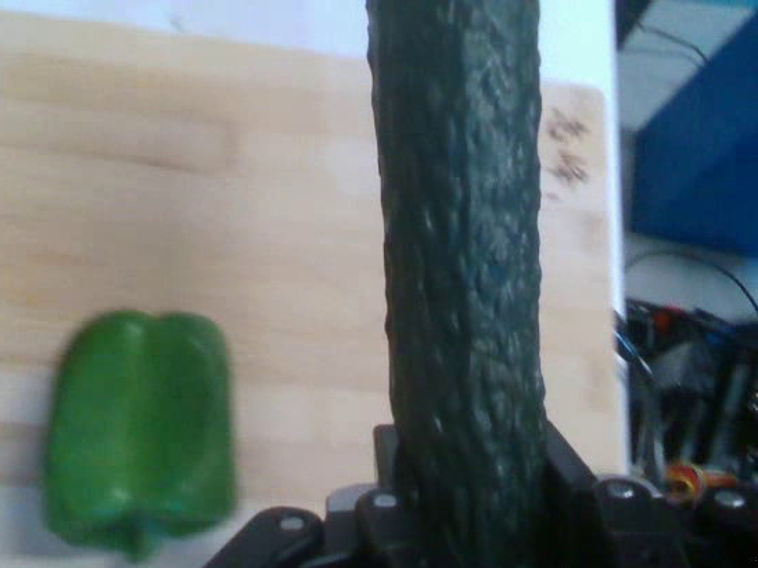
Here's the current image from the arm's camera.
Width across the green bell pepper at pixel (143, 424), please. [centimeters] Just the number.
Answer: 6.0
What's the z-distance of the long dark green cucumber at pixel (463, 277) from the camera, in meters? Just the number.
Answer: 0.148
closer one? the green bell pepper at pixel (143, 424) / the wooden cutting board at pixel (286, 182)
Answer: green bell pepper
